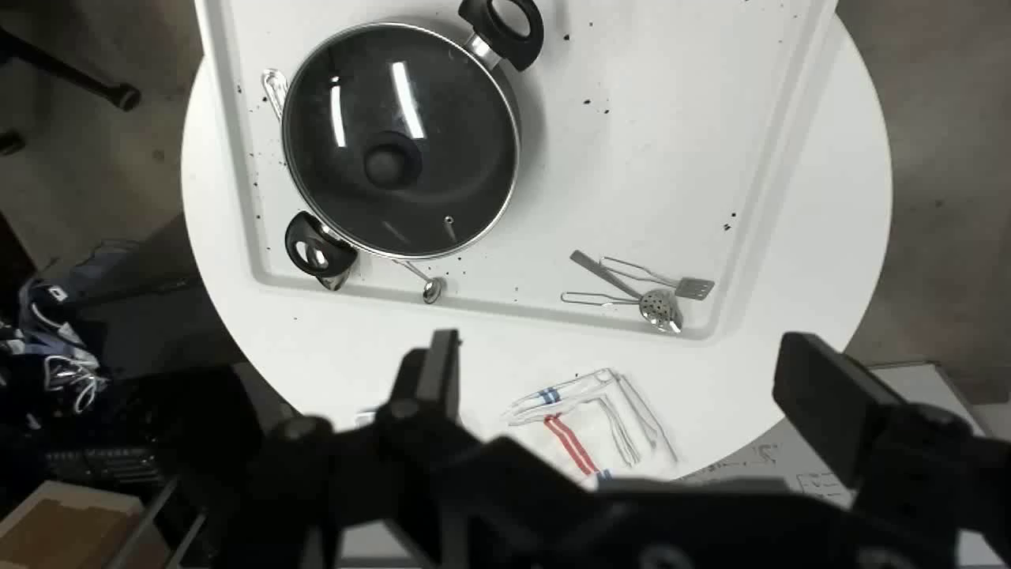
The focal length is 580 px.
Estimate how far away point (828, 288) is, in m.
0.728
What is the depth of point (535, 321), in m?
0.802
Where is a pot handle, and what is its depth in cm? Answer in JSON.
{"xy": [528, 48], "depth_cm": 52.3}
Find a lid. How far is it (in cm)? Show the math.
Location: (466, 151)
Edge pixels: (281, 131), (517, 149)
Apparent span = √((517 − 281)² + (149 − 131)²) = 237 px
Actual span ≈ 25.3 cm
Distance = focal length × actual span ÷ apparent span = 580 × 25.3 ÷ 237 = 61.9 cm
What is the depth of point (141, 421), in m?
1.455
